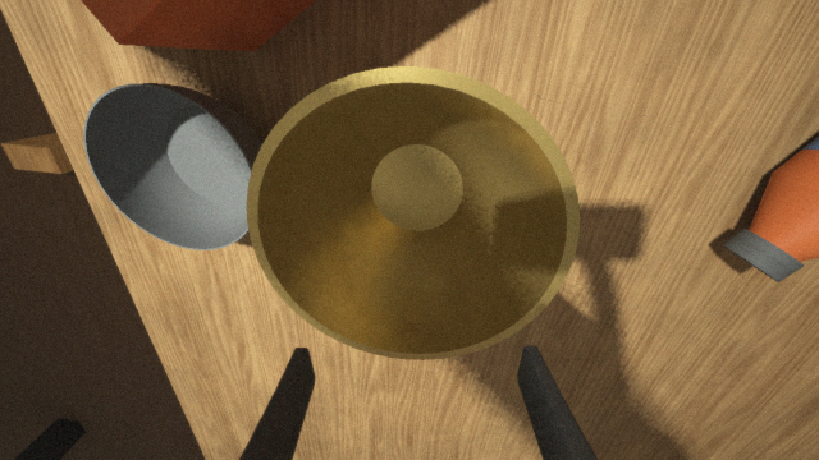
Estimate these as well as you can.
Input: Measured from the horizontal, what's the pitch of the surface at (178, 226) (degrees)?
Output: 80°
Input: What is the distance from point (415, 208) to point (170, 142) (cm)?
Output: 16 cm
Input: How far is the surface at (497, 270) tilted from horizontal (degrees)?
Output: 63°
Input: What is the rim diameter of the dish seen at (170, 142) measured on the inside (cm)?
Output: 9 cm
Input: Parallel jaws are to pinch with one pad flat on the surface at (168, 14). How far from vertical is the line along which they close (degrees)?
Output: 90°
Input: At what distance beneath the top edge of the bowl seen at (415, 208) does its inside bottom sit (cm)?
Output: 7 cm
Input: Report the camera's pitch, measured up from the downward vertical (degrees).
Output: 29°
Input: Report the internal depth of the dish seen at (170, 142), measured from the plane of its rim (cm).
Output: 4 cm
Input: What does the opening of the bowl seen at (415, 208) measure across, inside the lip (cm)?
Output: 13 cm
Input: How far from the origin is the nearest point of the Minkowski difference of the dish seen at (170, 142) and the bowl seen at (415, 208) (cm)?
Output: 2 cm
